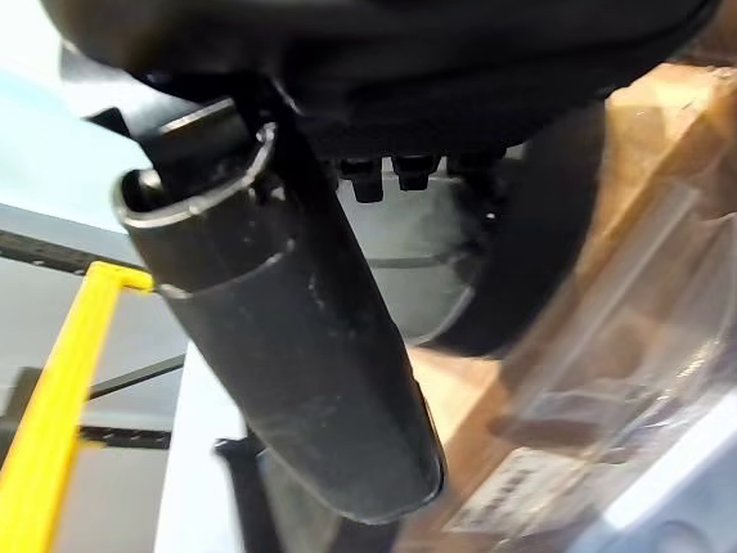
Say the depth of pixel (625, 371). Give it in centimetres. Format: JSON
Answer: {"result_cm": 16.6}
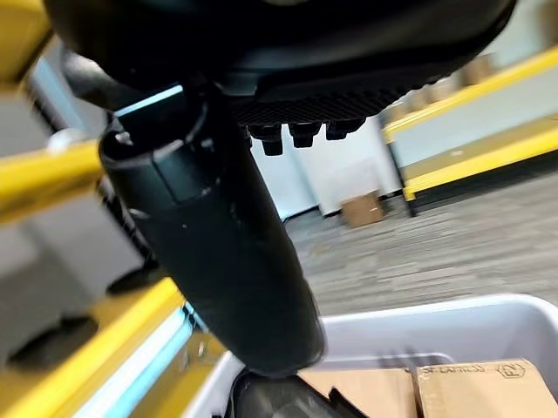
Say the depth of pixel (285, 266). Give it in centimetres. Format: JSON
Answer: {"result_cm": 7.0}
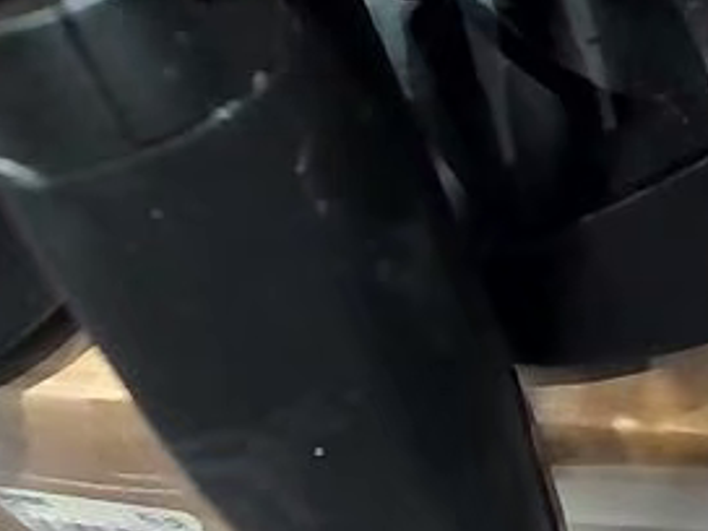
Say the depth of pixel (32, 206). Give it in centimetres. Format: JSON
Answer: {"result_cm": 6.0}
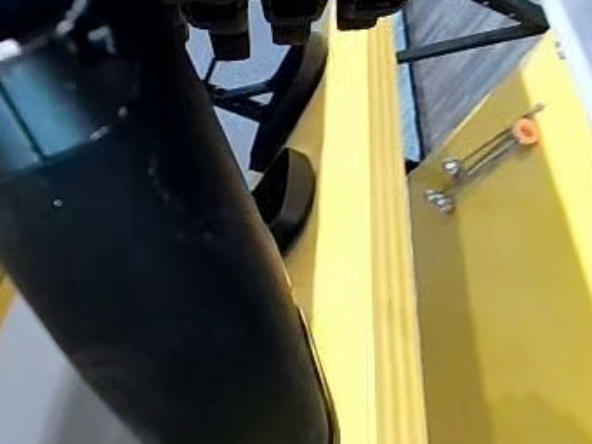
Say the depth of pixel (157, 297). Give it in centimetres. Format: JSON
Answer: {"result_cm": 6.6}
